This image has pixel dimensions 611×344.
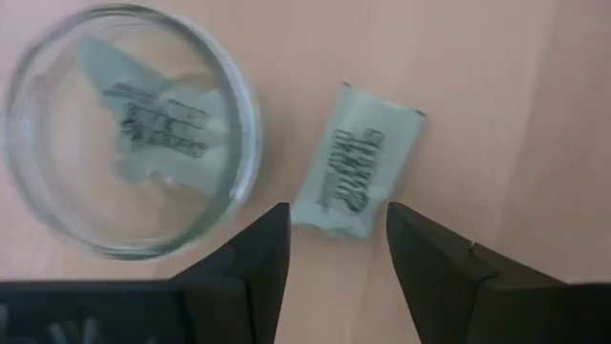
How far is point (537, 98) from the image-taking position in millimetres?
115

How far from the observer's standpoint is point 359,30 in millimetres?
121

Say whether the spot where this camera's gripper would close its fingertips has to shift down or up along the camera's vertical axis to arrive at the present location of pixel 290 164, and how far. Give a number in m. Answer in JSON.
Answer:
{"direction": "up", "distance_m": 0.021}

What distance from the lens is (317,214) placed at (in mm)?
127

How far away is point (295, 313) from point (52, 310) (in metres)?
0.111

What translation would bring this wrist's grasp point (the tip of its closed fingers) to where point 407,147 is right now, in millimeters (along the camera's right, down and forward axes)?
(29, -27, 12)

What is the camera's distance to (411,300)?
0.283 ft

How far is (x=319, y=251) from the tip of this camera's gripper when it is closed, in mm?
26

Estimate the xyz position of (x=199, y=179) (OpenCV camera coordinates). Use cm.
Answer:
(-3.9, 0.3, 11.4)

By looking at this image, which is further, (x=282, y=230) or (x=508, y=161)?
(x=508, y=161)

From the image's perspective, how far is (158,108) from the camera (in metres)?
0.108

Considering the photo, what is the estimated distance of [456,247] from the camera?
7.4cm

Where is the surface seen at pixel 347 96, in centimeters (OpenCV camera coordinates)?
(1.7, -2.9, 12.3)

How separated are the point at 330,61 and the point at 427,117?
0.143 feet

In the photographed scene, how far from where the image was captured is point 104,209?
0.461 feet

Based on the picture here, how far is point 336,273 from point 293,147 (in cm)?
5.5

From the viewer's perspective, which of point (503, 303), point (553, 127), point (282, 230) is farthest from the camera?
point (553, 127)

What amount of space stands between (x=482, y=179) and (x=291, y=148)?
0.076 m

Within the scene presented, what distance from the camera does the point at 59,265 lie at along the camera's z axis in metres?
0.146

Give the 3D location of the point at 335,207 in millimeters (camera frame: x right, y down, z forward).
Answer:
(12, 15, 126)

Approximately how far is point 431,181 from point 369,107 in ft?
0.123

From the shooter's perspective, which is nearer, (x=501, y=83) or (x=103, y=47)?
(x=103, y=47)

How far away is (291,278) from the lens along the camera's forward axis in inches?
5.19

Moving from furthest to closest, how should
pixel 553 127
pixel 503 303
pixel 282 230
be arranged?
pixel 553 127
pixel 282 230
pixel 503 303

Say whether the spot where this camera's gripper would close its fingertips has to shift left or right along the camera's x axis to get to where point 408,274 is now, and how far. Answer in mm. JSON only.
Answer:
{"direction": "right", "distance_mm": 19}

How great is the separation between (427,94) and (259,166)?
2.87 inches

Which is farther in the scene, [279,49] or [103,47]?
[279,49]
